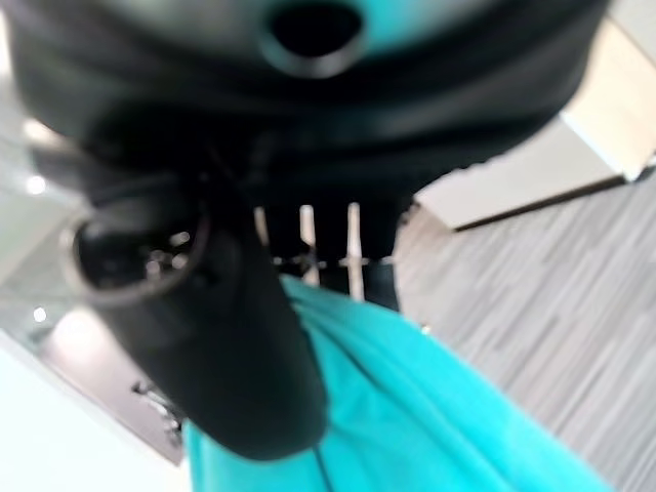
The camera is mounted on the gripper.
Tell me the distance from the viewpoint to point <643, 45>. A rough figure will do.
Estimated at 1.17m.
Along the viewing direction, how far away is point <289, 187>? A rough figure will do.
That's 0.08m.
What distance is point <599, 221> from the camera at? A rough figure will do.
It's about 1.31m away.
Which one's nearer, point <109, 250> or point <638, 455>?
Point <109, 250> is closer to the camera.
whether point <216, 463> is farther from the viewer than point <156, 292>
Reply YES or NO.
YES.
